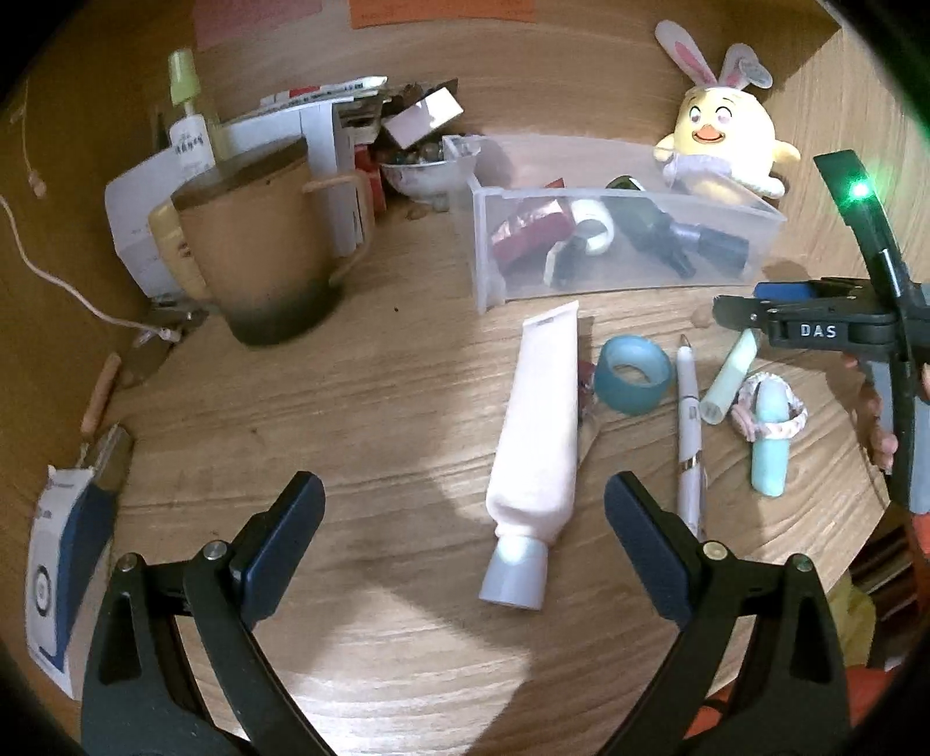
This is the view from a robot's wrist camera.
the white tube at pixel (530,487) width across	3.1 cm.
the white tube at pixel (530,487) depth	12.3 cm.
